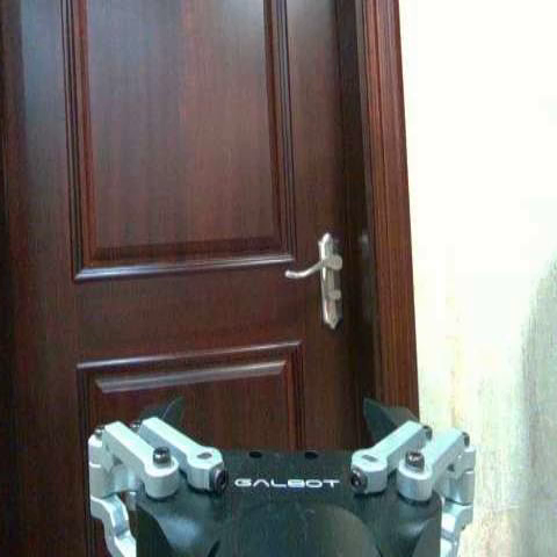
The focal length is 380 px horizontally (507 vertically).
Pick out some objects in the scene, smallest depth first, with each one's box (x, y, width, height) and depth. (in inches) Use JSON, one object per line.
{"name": "brown wooden door", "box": [1, 0, 359, 556], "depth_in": 29.8}
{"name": "silver door handle", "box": [284, 232, 59, 98], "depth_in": 29.9}

